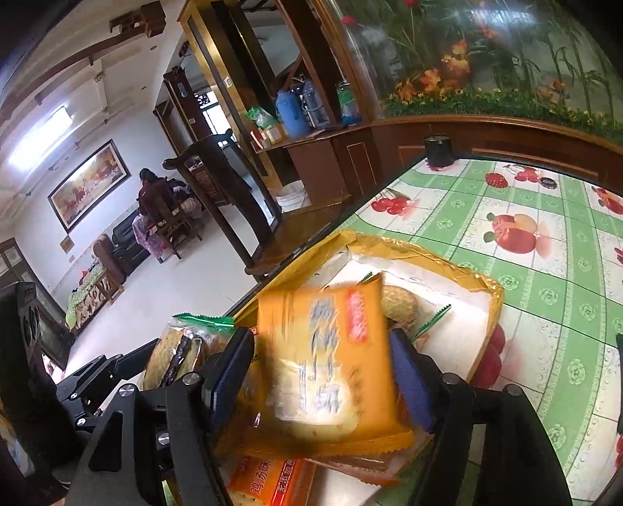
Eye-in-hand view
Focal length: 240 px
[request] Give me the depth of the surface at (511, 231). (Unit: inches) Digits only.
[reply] 8.8
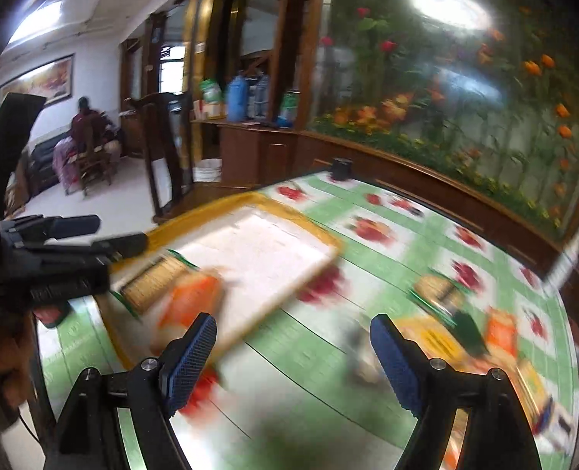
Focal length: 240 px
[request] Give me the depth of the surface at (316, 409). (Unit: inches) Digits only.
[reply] 6.5
